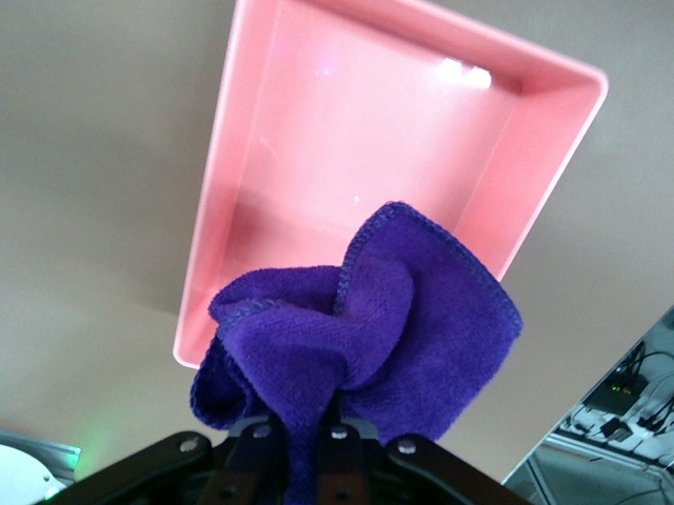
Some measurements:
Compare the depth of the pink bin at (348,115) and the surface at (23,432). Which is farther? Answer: The surface at (23,432).
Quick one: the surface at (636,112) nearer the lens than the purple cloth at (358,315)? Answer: No
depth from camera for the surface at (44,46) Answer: Approximately 33.3 centimeters.
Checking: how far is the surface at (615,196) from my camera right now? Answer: It's 40.5 centimeters away.
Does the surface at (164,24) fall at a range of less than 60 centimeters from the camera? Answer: Yes
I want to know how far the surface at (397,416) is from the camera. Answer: Its depth is about 14.4 centimeters.
